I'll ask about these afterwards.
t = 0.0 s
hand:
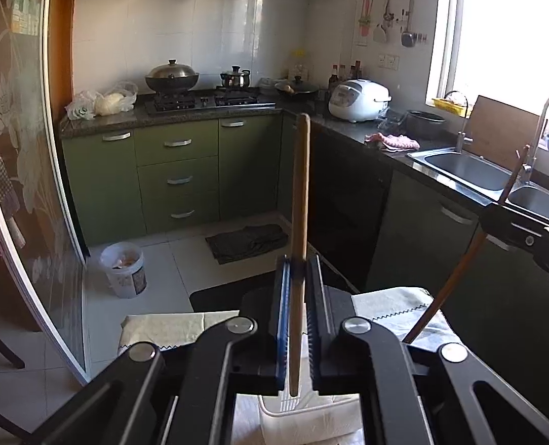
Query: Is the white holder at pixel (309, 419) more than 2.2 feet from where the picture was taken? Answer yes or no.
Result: No
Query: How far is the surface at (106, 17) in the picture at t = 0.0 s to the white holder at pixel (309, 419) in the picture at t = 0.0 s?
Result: Approx. 7.1 feet
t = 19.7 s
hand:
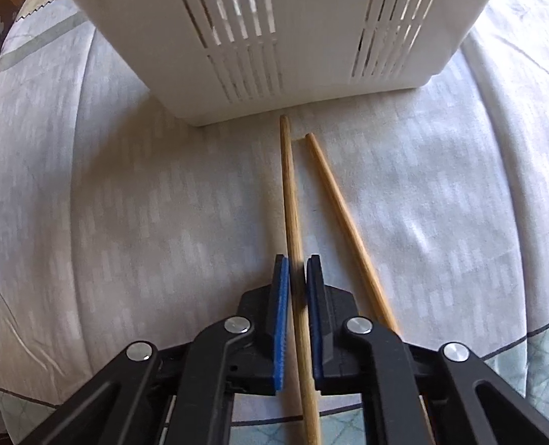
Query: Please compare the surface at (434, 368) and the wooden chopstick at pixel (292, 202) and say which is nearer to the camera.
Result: The surface at (434, 368)
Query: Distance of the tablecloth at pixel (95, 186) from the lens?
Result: Approx. 0.5 feet
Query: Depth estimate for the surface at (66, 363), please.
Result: Approx. 0.5 feet
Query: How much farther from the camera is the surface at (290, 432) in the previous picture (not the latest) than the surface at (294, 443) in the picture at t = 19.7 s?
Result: 0.5 feet
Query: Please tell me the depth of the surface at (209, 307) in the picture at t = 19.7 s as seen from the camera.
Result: Approx. 0.5 feet
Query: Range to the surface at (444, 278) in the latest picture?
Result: Approx. 0.4 feet
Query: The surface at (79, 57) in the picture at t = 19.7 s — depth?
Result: Approx. 0.5 feet
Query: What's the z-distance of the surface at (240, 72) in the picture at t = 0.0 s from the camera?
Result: Approx. 6.0 feet
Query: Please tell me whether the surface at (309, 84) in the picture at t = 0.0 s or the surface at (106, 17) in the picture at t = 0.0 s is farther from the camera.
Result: The surface at (309, 84) in the picture at t = 0.0 s
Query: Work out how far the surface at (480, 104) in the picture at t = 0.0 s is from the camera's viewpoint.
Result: Approx. 3.8 feet
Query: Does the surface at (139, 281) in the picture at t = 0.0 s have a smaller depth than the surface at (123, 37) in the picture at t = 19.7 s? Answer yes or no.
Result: No
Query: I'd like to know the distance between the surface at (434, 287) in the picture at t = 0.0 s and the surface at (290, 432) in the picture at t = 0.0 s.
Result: Approx. 3.1 feet
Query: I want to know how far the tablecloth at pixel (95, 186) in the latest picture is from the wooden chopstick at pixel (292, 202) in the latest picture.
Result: Approx. 0.4 feet
